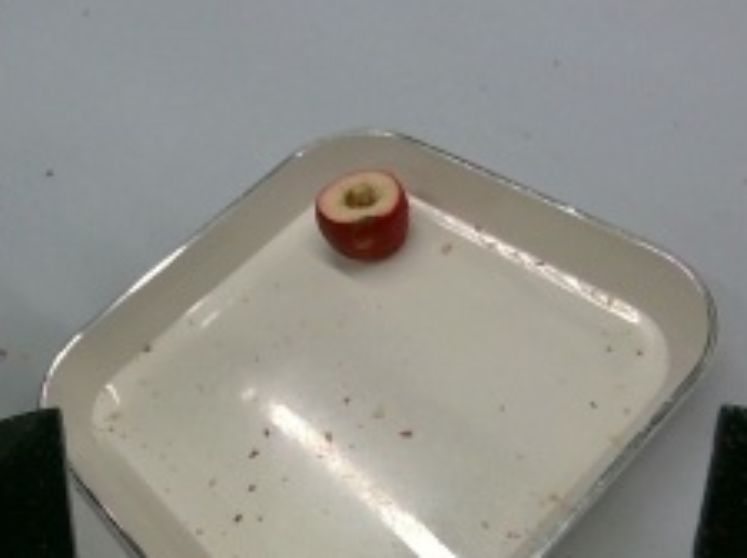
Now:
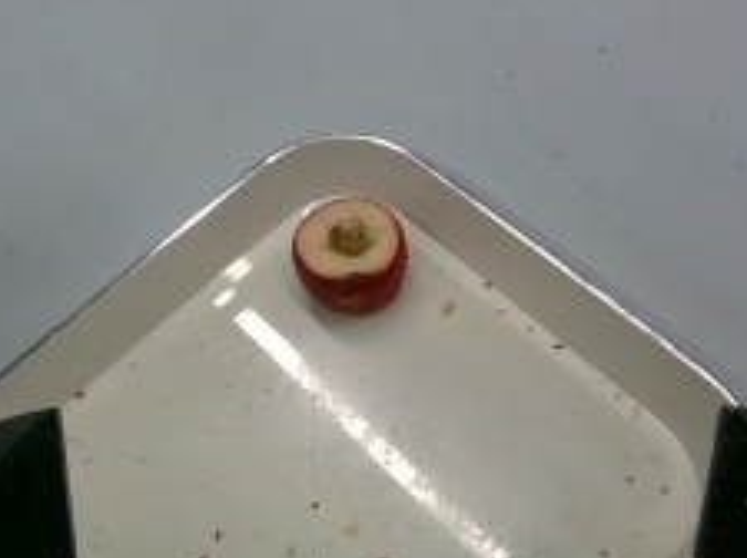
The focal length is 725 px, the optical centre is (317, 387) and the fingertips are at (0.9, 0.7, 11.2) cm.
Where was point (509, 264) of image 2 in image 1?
[493, 207]
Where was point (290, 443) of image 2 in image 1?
[323, 359]
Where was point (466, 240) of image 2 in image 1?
[457, 198]
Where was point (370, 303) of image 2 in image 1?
[381, 249]
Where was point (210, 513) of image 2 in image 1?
[259, 417]
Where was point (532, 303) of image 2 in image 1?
[515, 234]
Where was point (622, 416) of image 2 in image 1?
[597, 305]
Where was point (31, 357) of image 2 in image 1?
[105, 319]
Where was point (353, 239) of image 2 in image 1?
[363, 196]
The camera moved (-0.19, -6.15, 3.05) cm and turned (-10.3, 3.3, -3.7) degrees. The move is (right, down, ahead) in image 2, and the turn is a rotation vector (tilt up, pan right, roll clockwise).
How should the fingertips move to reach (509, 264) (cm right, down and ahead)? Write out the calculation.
In image 1: (493, 207)
Lens distortion: small
Corrected for the turn = (493, 207) rotated by (10.3, -3.3, 3.7) degrees = (475, 75)
Disparity in y = 75 - 264 = -189 px
Pixels from centre = 75 - 387 = -312 px
Depth = (focal length * move down - pixels from centre * move ahead) / disparity = (725 * (-6.15) - (-312) * 3.05) / (-189) = (-4458.75 - (-951.6)) / (-189) = -3507.15 / (-189) = 18.6 cm
Right of the camera = (x - centre x) * depth / focal length = (509 - 317) * 18.6 / 725 = 4.9 cm
Down from the camera = (y - centre y) * depth / focal length = (264 - 387) * 18.6 / 725 = -3.2 cm
From the fingertips = (right, down, depth) - fingertips = (4.9, -3.2, 18.6) - (0.9, 0.7, 11.2) = (4.0, -3.9, 7.4) cm
Between the fingers? no
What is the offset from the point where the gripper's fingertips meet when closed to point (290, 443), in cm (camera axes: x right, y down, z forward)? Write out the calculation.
In image 1: (323, 359)
Lens distortion: small
Corrected for the turn = (323, 359) rotated by (10.3, -3.3, 3.7) degrees = (287, 225)
Disparity in y = 225 - 443 = -218 px
Pixels from centre = 225 - 387 = -162 px
Depth = (focal length * move down - pixels from centre * move ahead) / disparity = (725 * (-6.15) - (-162) * 3.05) / (-218) = (-4458.75 - (-494.1)) / (-218) = -3964.65 / (-218) = 18.2 cm
Right of the camera = (x - centre x) * depth / focal length = (290 - 317) * 18.2 / 725 = -0.7 cm
Down from the camera = (y - centre y) * depth / focal length = (443 - 387) * 18.2 / 725 = 1.4 cm
From the fingertips = (right, down, depth) - fingertips = (-0.7, 1.4, 18.2) - (0.9, 0.7, 11.2) = (-1.6, 0.7, 7.0) cm
Between the fingers? no
